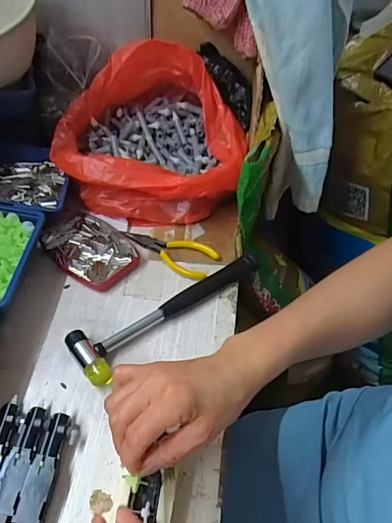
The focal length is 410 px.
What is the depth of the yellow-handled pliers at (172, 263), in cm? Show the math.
Opposite edges: (122, 233), (221, 261)
Actual size parallel to the image plane ≈ 12.4 cm
Size in the image = √((221 - 122)² + (261 - 233)²) = 103 px
Depth = focal length × actual size / size in the image = 410 × 12.4 / 103 = 49.4 cm
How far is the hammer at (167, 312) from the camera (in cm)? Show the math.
Opposite edges: (78, 364), (254, 259)
Actual size parallel to the image plane ≈ 22.3 cm
Size in the image = √((254 - 78)² + (364 - 259)²) = 205 px
Depth = focal length × actual size / size in the image = 410 × 22.3 / 205 = 44.6 cm
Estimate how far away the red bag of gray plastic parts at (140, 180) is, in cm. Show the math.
Opposite edges: (51, 141), (247, 141)
Actual size parallel to the image plane ≈ 25.5 cm
Size in the image = 247 - 51 = 196 px
Depth = focal length × actual size / size in the image = 410 × 25.5 / 196 = 53.3 cm
